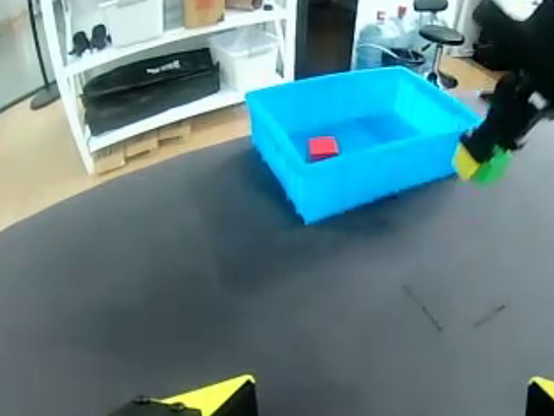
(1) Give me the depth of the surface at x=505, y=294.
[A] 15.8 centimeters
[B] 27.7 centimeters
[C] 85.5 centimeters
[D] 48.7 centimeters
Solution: B
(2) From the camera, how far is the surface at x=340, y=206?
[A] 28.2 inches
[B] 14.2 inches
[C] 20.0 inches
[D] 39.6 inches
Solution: B
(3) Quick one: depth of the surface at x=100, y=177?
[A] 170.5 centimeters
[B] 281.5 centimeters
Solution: A
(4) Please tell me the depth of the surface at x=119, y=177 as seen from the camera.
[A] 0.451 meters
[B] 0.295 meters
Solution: A
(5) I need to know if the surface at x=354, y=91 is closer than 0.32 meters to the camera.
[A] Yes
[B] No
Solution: B
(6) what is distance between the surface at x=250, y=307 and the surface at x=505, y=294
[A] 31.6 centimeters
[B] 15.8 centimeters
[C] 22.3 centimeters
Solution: C
